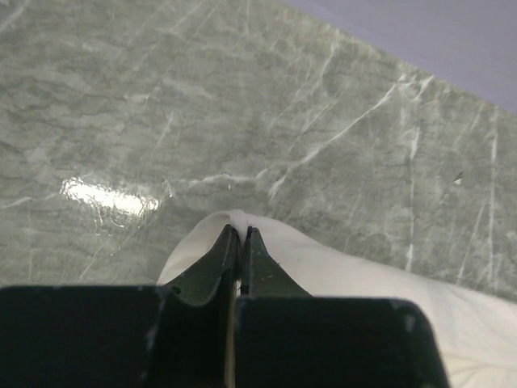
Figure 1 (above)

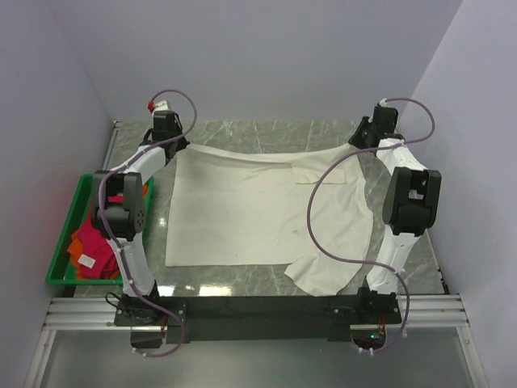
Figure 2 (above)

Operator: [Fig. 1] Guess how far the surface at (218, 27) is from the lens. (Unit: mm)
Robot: Around 249 millimeters.
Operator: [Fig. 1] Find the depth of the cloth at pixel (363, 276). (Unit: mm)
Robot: Around 262 millimeters.
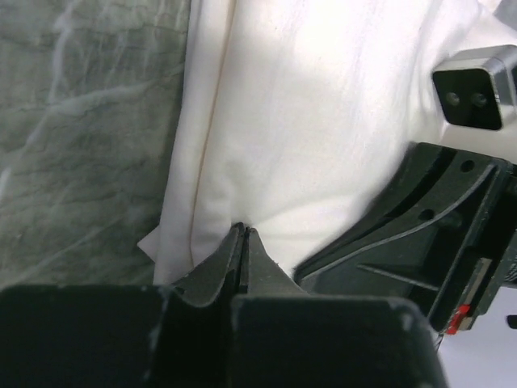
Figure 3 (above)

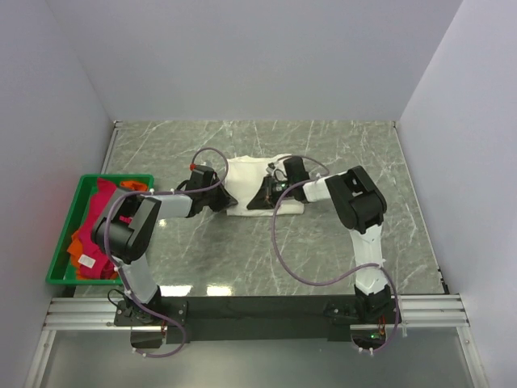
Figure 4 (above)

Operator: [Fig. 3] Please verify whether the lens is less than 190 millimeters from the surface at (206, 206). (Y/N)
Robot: Y
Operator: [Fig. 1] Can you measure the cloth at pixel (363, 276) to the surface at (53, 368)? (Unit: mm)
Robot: That's roughly 261 millimeters.
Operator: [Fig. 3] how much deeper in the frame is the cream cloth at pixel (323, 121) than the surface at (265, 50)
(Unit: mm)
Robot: It's 30 millimeters deeper.
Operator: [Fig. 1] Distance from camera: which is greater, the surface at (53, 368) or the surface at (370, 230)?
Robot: The surface at (370, 230), by depth.
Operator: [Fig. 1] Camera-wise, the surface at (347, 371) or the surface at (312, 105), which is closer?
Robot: the surface at (347, 371)
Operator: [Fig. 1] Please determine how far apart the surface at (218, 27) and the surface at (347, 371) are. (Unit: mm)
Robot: Around 269 millimeters.
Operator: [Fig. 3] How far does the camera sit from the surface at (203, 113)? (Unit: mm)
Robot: Around 117 millimeters.
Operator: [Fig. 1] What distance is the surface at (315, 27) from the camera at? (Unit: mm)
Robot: About 273 millimeters from the camera.
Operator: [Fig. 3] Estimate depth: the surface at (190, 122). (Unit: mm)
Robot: 116 millimeters.
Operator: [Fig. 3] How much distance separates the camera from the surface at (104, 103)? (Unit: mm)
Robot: Roughly 100 millimeters from the viewpoint.
